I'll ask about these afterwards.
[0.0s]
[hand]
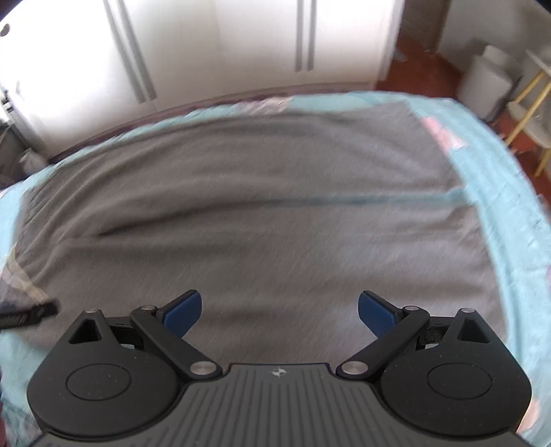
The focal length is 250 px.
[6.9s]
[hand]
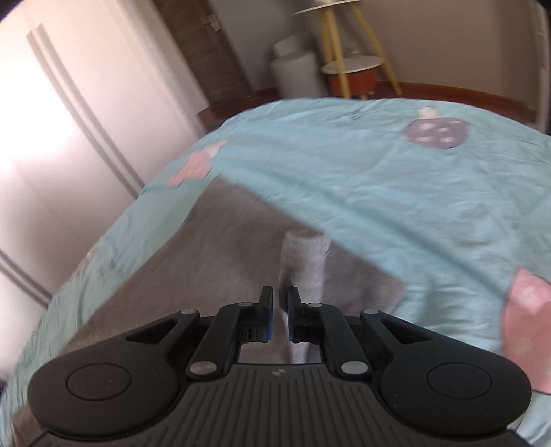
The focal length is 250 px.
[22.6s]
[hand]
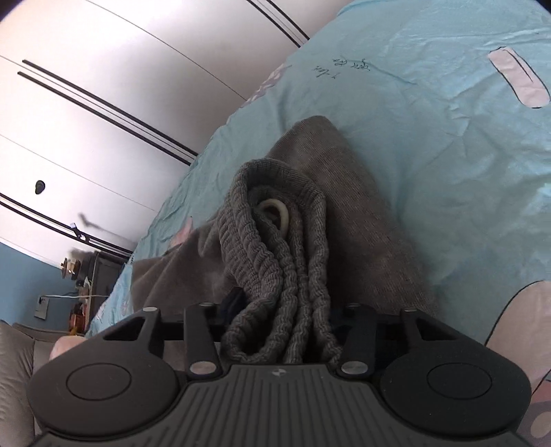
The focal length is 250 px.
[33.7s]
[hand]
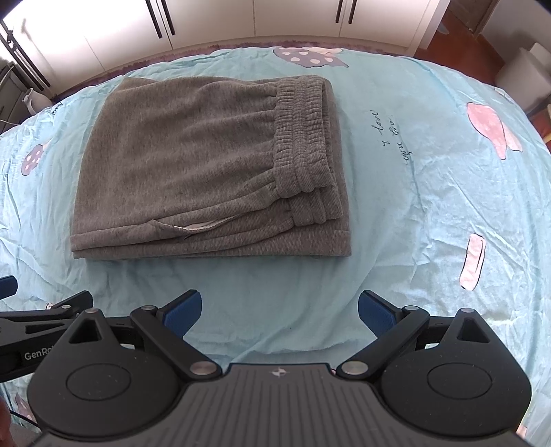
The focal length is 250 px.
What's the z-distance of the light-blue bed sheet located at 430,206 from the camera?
293 millimetres, roughly.
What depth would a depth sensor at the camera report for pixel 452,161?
307 millimetres.
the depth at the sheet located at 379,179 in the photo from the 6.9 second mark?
It's about 271 millimetres away.
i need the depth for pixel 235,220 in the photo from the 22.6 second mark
Around 138 millimetres.
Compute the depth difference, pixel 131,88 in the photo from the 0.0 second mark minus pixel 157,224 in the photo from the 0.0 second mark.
by 677 millimetres
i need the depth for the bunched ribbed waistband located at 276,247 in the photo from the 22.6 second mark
Maybe 135 millimetres.
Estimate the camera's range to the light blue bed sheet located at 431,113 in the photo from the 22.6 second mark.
Approximately 173 millimetres.
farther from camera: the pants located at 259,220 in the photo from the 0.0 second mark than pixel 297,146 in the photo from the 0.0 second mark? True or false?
false
